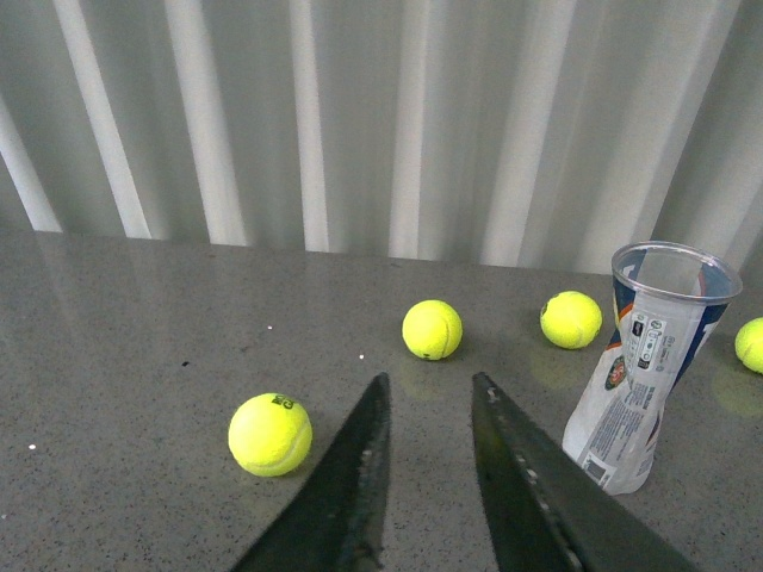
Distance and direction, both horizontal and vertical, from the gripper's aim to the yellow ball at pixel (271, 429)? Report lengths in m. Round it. left 0.09, down 0.20
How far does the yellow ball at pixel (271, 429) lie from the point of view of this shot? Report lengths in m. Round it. 0.37
